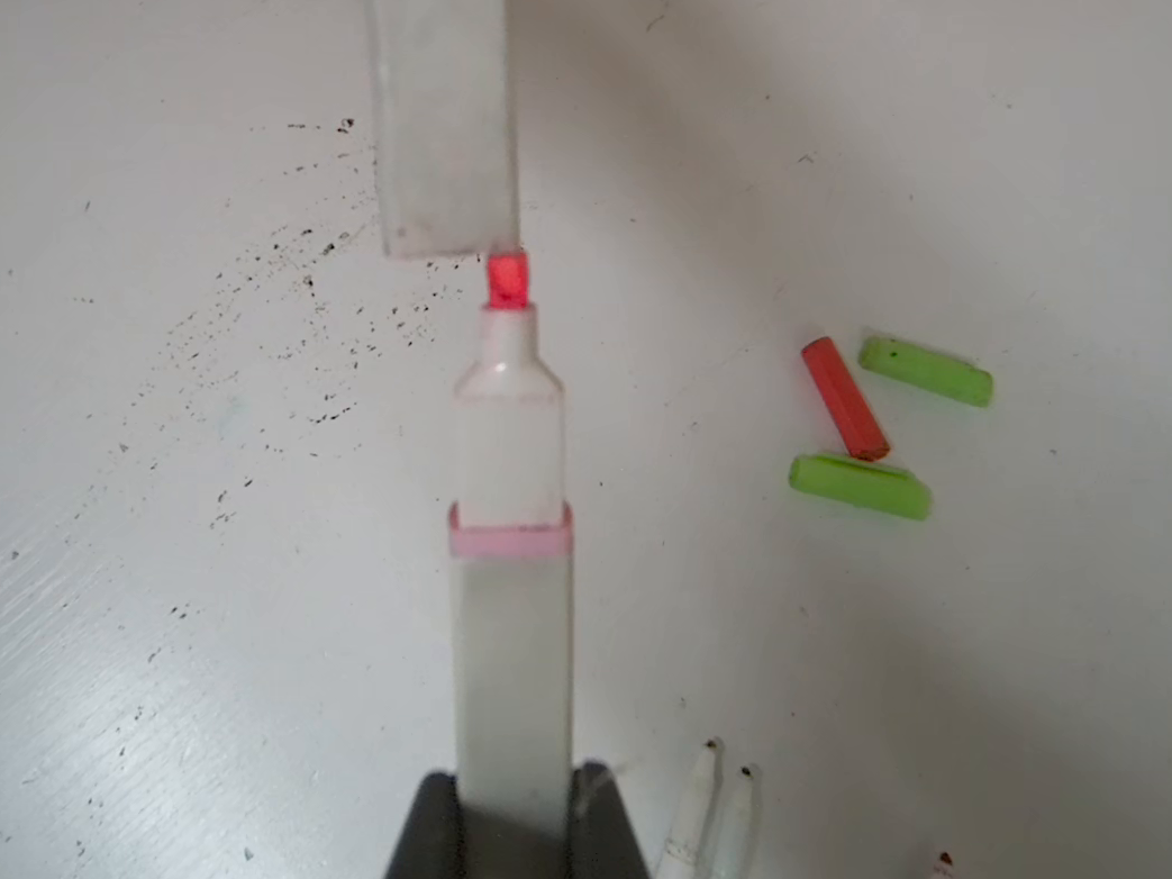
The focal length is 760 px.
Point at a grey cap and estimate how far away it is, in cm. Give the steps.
Pixel: (445, 89)
Edges: (373, 85), (509, 76)
Apparent size = √((509 − 373)² + (85 − 76)²) = 136 px
Physical size ≈ 1.2 cm
Distance from the camera = focal length × physical size / apparent size = 760 × 1.2 / 136 = 6.7 cm
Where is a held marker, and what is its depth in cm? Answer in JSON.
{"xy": [512, 661], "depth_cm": 8.1}
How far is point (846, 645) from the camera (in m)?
0.239
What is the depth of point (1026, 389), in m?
0.268
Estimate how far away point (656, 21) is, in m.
0.311
